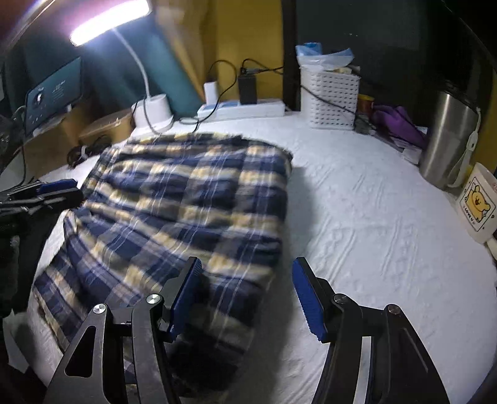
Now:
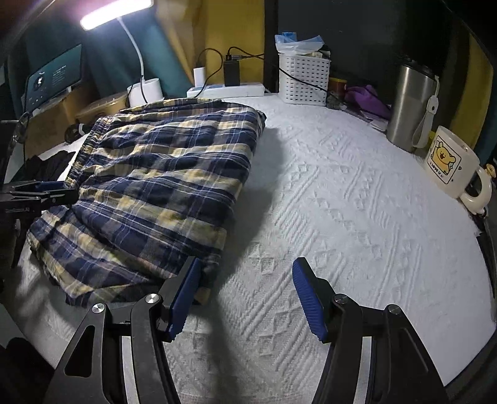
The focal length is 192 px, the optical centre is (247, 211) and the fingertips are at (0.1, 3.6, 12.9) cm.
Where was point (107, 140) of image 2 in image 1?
[111, 177]
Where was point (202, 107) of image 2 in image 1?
[219, 143]
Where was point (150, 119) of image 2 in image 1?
[159, 155]
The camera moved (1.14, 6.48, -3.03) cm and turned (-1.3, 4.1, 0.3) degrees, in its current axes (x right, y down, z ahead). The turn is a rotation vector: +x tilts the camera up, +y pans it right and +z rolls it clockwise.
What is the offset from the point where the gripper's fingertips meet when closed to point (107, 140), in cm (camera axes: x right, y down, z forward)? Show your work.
Same point in image 1: (111, 177)
Lens distortion: too large to triangulate
Depth by eye ≈ 19.0 cm
Right of the camera ≈ -18.4 cm
Down from the camera ≈ -9.4 cm
Offset = (right, down, depth) - fingertips = (-18.4, -9.4, 19.0) - (0.1, 3.6, 12.9) = (-18.5, -13.0, 6.1) cm
Is that point where the fingertips would close? no
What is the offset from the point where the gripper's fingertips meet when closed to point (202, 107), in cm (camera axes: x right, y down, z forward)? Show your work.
Same point in image 1: (219, 143)
Lens distortion: too large to triangulate
Depth by eye ≈ 22.5 cm
Right of the camera ≈ -6.0 cm
Down from the camera ≈ -14.0 cm
Offset = (right, down, depth) - fingertips = (-6.0, -14.0, 22.5) - (0.1, 3.6, 12.9) = (-6.1, -17.6, 9.6) cm
Is that point where the fingertips would close? no
